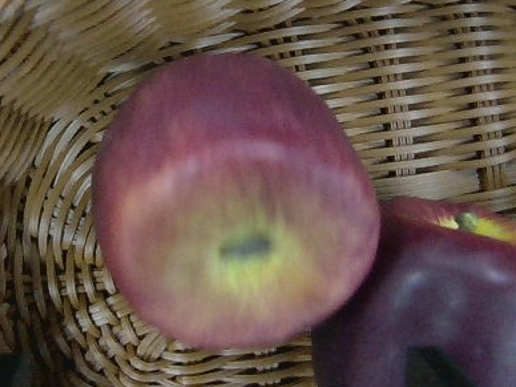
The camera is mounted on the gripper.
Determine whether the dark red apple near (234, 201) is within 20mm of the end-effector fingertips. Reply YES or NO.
NO
